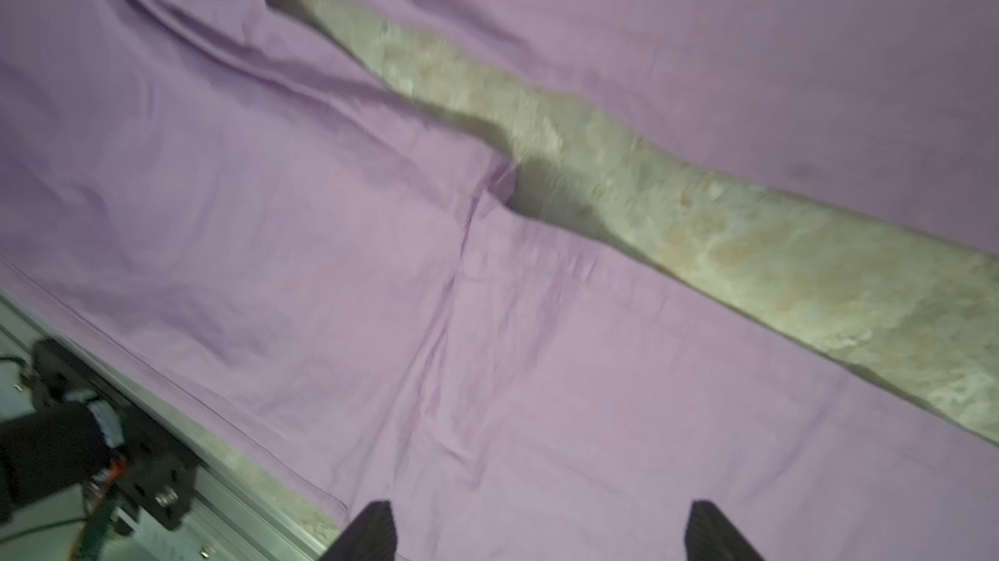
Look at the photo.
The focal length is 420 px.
(1) Would the gripper still be short of the lilac fabric at (264, 236) after advancing 0.3 m in the direction it points? Reply YES or NO.
Solution: NO.
(2) How far sideways must you move the gripper to be aligned with the lilac fabric at (264, 236)?
Solution: Left: 0.175 m.
